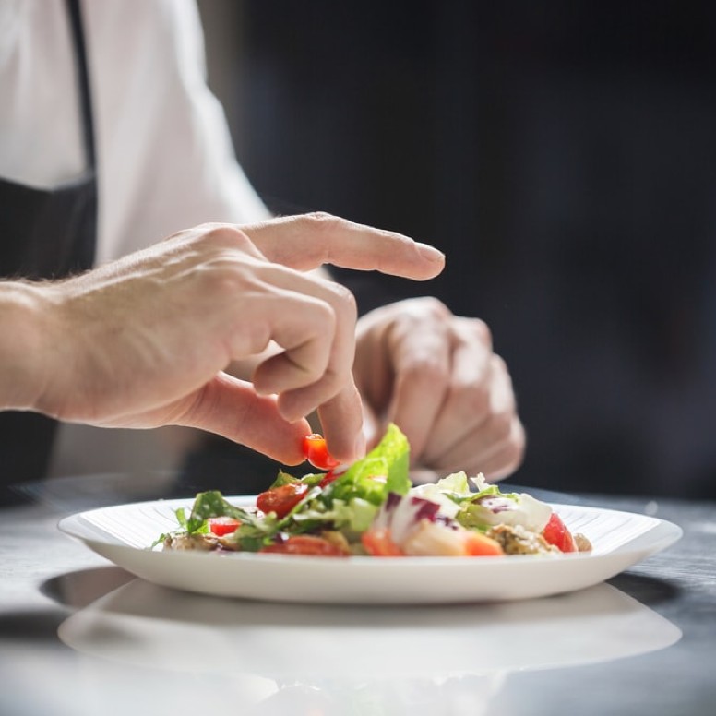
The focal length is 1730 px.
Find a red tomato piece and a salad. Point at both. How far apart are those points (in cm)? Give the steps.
Red tomato piece: pixel (305, 547), depth ≈ 75.1 cm
Salad: pixel (375, 513), depth ≈ 75.7 cm
Difference across the image ≈ 3.3 cm
Depth difference = 75.7 - 75.1 = 0.6 cm
Distance = sqrt(difference across the image^2 + depth difference^2) = sqrt(3.3^2 + 0.6^2) = 3.4 cm
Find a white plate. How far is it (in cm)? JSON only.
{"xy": [368, 575], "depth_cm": 69.8}
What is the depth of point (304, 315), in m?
0.785
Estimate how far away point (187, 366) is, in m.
0.781
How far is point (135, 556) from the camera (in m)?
0.737
